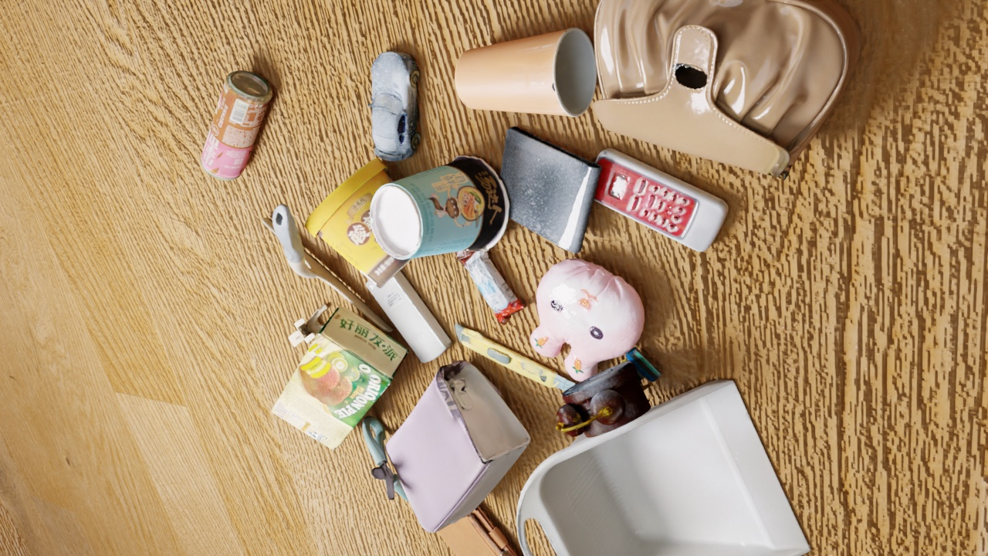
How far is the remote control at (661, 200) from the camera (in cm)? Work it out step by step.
Edge pixels: (595, 161), (724, 221)
Real size across the line of sight ≈ 13.7 cm
Size in pixels = sqrt((724 - 595)^2 + (221 - 161)^2) = 142 px
Focal length ≈ 710 px
Depth = focal length * real size / size in pixels = 710 * 13.7 / 142 = 68.5 cm
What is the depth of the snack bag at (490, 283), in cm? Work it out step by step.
Edge pixels: (457, 252), (505, 323)
Real size across the line of sight ≈ 10.0 cm
Size in pixels = sqrt((505 - 457)^2 + (323 - 252)^2) = 86 px
Depth = focal length * real size / size in pixels = 710 * 10.0 / 86 = 82.6 cm
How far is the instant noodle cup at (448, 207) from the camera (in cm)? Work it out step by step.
Edge pixels: (370, 207), (509, 207)
Real size across the line of sight ≈ 14.8 cm
Size in pixels = 509 - 370 = 139 px
Depth = focal length * real size / size in pixels = 710 * 14.8 / 139 = 75.6 cm
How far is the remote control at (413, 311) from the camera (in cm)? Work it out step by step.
Edge pixels: (368, 278), (429, 362)
Real size across the line of sight ≈ 13.4 cm
Size in pixels = sqrt((429 - 368)^2 + (362 - 278)^2) = 104 px
Depth = focal length * real size / size in pixels = 710 * 13.4 / 104 = 91.5 cm
